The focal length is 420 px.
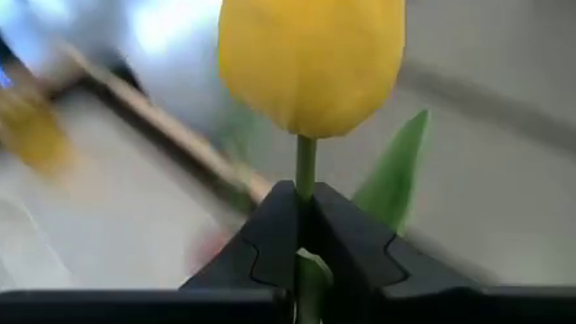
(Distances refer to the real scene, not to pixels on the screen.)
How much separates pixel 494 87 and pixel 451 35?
0.408m

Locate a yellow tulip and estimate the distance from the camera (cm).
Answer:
[308,12], 7.9 cm

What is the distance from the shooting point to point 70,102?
64.0 cm

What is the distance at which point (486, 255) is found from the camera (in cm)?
125.9

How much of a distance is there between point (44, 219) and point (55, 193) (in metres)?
0.040

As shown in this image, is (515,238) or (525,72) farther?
(525,72)

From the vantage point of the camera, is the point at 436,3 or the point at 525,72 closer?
the point at 525,72

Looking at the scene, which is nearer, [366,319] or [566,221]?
[366,319]

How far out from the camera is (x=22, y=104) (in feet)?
1.585

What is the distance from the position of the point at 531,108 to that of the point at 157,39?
6.188 feet

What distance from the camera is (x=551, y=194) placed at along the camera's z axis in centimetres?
135.0

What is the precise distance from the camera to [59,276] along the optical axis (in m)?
0.432

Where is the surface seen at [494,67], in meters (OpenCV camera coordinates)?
(0.872, -0.403, 1.782)

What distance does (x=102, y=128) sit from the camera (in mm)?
586

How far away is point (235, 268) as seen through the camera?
0.208 ft

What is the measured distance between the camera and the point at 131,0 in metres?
2.779

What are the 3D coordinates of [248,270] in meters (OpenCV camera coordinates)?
(-0.006, 0.016, 0.064)

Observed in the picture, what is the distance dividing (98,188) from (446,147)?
4.322ft
